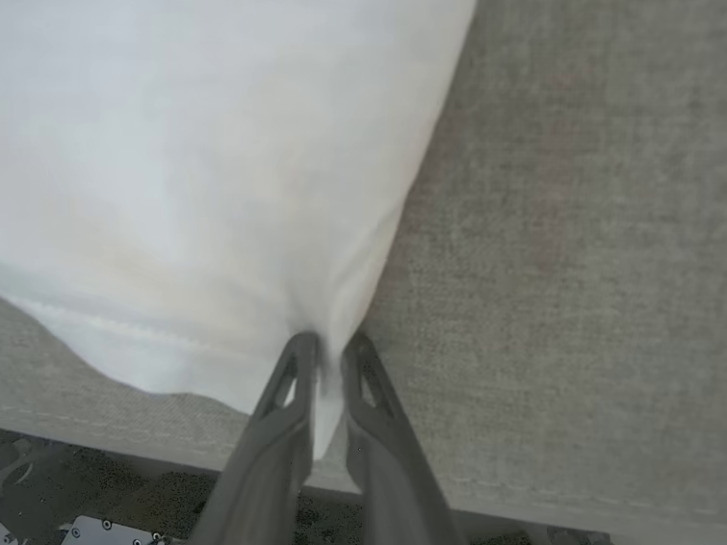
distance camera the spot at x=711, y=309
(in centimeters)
7.3 centimeters from the camera.
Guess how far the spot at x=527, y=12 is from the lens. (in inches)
The spot at x=527, y=12 sits about 2.5 inches away.
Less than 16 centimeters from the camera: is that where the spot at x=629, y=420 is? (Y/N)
Y
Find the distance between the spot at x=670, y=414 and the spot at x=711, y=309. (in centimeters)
Roughly 2.0 centimeters.
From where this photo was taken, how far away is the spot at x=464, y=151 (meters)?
I'd say 0.073 meters.
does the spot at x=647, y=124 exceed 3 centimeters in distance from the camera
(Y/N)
Y
